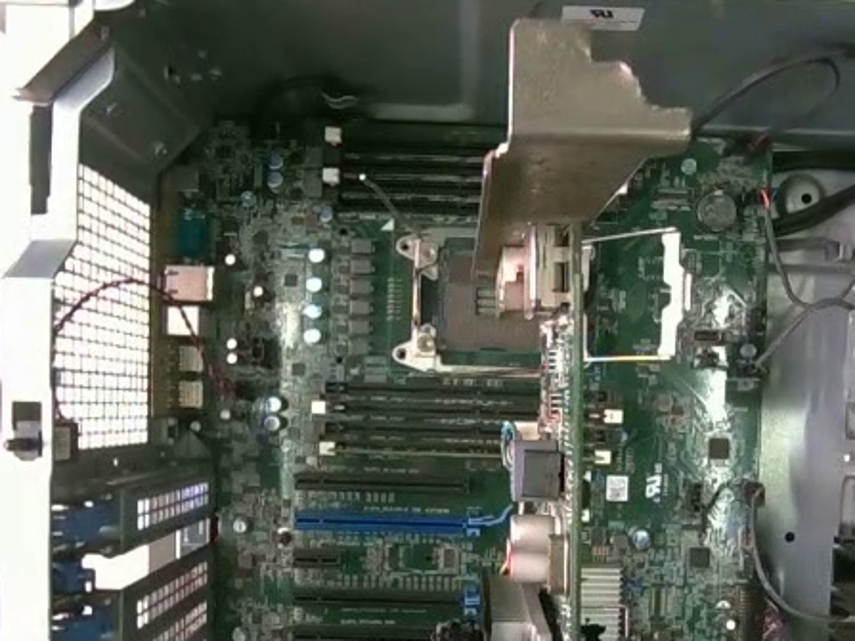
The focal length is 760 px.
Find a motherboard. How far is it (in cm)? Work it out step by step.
Location: (394, 425)
Endpoints: (190, 426), (756, 435)
Size in the image = √((756 - 190)² + (435 - 426)²) = 566 px
Actual size ≈ 29.4 cm
Distance from the camera = focal length · actual size / size in the image = 760 · 29.4 / 566 = 39.5 cm
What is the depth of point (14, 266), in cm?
24.6
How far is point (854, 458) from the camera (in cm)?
41.3
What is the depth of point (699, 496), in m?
0.393
